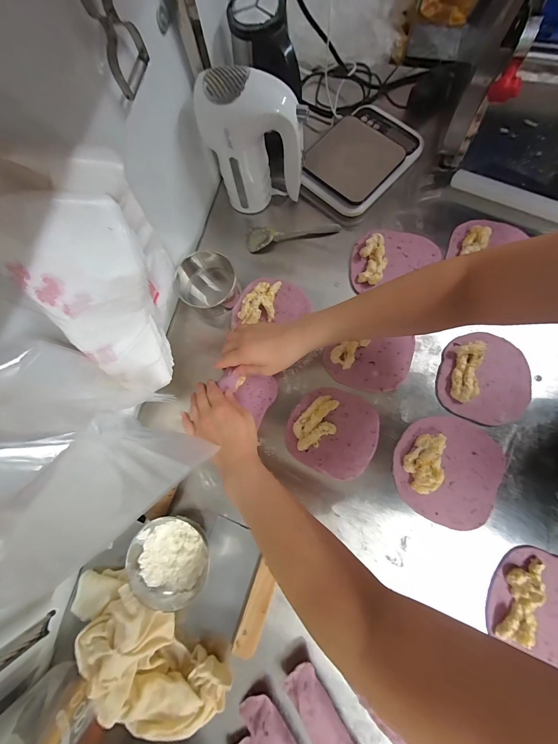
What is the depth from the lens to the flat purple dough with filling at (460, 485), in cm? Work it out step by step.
Opposite edges: (451, 415), (451, 529)
Real size across the line of sight ~ 16.5 cm
Size in pixels = 529 - 415 = 114 px
Focal length ~ 280 px
Depth = focal length * real size / size in pixels = 280 * 16.5 / 114 = 40.5 cm
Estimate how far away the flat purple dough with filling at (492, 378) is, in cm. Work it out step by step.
Opposite edges: (435, 381), (531, 381)
Real size across the line of sight ~ 14.6 cm
Size in pixels = 531 - 435 = 96 px
Depth = focal length * real size / size in pixels = 280 * 14.6 / 96 = 42.6 cm
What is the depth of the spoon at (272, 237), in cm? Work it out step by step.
Opposite edges: (247, 247), (340, 225)
Real size across the line of sight ~ 17.1 cm
Size in pixels = sqrt((340 - 247)**2 + (247 - 225)**2) = 96 px
Depth = focal length * real size / size in pixels = 280 * 17.1 / 96 = 49.9 cm
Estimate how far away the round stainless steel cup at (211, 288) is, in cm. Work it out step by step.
Opposite edges: (207, 250), (207, 324)
Real size across the line of sight ~ 12.7 cm
Size in pixels = 324 - 250 = 74 px
Depth = focal length * real size / size in pixels = 280 * 12.7 / 74 = 48.1 cm
